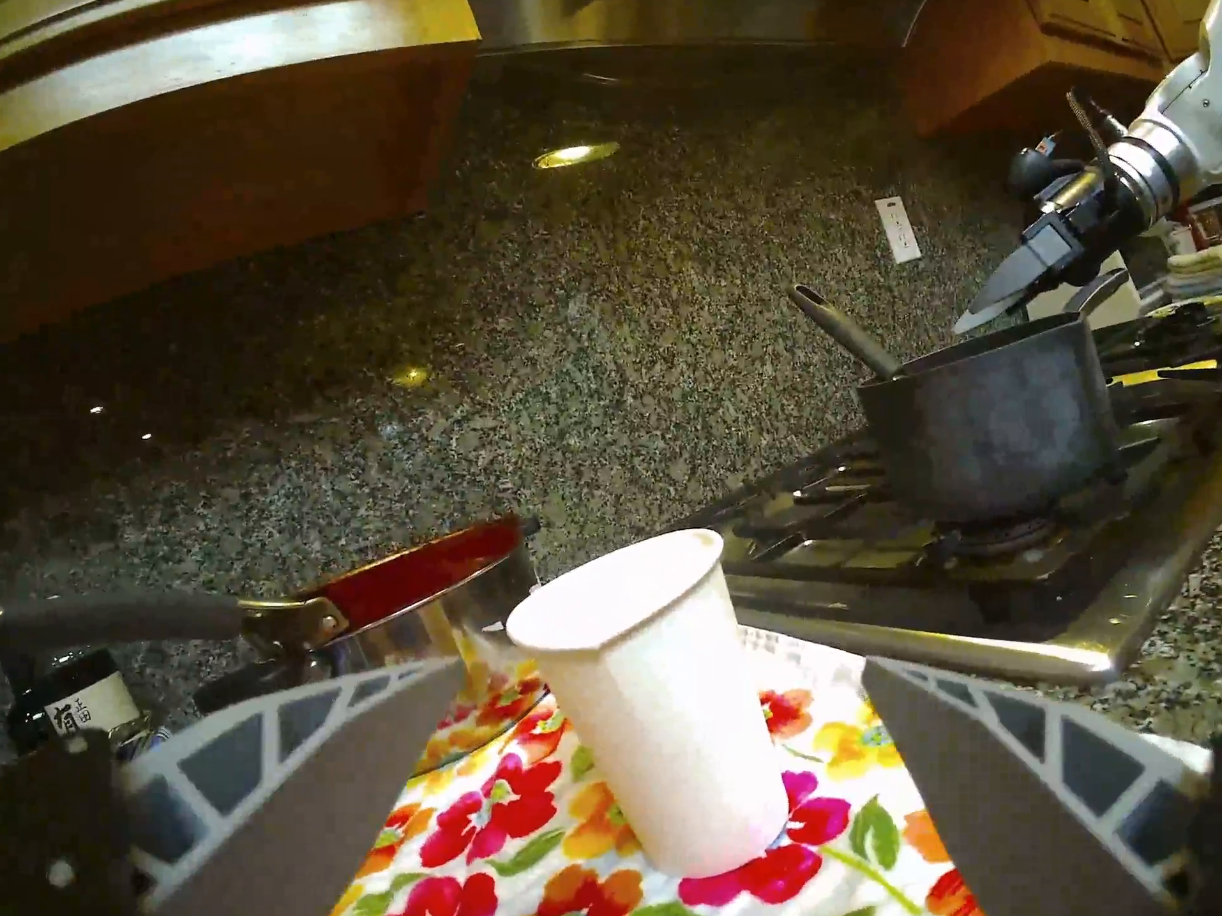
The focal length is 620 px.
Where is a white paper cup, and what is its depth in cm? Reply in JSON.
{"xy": [636, 643], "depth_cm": 18.2}
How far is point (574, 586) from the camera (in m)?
0.252
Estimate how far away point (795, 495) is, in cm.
64.1
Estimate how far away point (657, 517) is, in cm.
77.2
